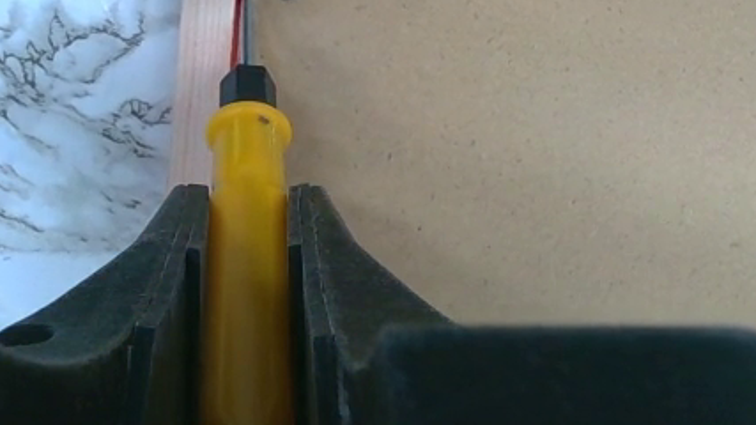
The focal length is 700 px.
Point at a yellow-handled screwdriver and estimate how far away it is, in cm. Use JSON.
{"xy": [246, 296], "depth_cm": 9.1}
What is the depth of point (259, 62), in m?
0.202
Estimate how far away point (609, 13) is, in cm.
18.7
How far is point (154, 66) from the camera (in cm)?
21.4
